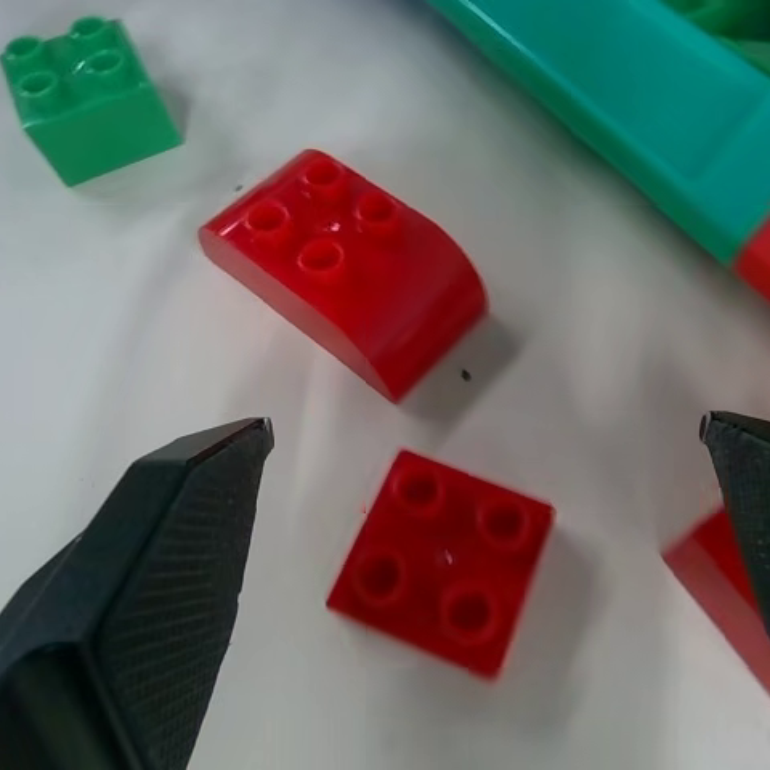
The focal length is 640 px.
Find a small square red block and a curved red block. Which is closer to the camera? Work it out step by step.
Small square red block: at (440, 563), depth ≈ 10.8 cm
Curved red block: at (347, 268), depth ≈ 12.9 cm
Compare the depths: 10.8 < 12.9
Closer: small square red block
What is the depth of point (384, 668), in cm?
11.2
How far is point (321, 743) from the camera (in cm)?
10.5
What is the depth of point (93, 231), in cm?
16.6
